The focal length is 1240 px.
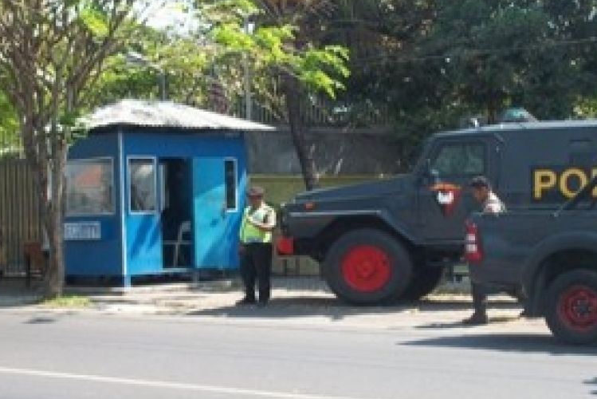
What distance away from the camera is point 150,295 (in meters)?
19.3

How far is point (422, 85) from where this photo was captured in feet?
82.0

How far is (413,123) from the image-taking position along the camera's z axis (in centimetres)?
2487

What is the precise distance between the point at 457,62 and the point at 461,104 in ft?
5.42

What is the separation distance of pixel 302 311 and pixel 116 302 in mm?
3294

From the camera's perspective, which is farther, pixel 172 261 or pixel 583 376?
pixel 172 261

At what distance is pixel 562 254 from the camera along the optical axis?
483 inches

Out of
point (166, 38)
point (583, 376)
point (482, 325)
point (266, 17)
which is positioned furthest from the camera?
point (266, 17)

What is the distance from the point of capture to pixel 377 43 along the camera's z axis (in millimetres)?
25197

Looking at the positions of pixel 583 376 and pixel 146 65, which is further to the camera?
pixel 146 65

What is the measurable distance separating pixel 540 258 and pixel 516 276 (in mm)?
721

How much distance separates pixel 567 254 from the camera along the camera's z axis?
40.1 ft

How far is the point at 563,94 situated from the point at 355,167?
15.3ft

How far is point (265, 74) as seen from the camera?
79.9ft

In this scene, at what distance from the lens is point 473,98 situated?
24.6 m

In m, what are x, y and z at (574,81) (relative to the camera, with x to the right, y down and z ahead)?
(5.15, -2.19, 23.08)

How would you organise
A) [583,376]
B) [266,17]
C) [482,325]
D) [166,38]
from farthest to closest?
[266,17], [166,38], [482,325], [583,376]

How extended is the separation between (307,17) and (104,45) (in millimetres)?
6959

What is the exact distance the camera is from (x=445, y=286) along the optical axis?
1899cm

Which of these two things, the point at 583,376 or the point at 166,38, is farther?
the point at 166,38

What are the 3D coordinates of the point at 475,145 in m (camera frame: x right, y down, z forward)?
(2.34, -0.71, 16.39)

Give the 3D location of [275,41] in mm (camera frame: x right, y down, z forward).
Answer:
(-334, -2275, 17891)

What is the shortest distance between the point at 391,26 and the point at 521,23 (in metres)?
3.51
